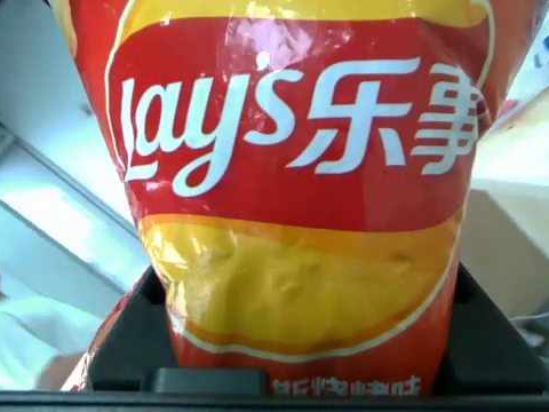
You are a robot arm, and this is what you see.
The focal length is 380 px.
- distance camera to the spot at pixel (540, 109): 32 centimeters
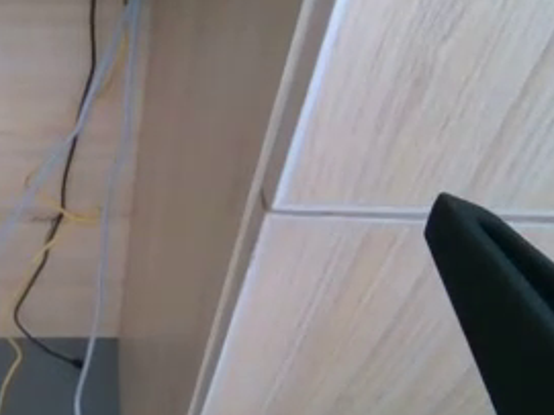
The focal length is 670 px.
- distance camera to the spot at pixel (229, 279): 37 centimeters
